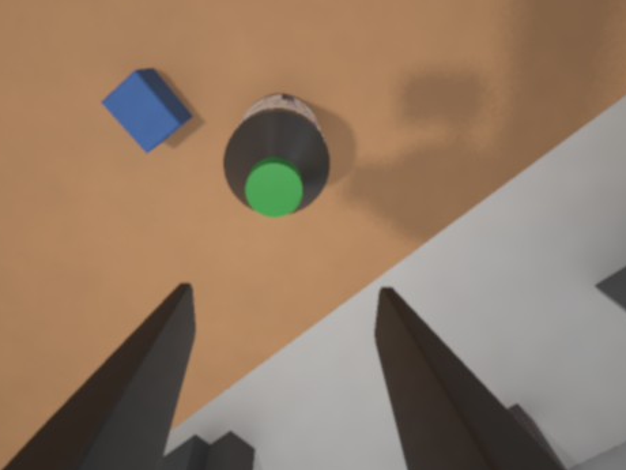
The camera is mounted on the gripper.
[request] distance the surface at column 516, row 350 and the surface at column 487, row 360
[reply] About 11.1 cm.
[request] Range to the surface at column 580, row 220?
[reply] About 142.6 cm.
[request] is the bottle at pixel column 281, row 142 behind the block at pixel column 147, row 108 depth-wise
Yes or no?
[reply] No.
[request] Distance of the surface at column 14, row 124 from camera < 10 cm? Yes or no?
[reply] No.
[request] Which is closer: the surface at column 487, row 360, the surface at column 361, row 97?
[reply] The surface at column 361, row 97.
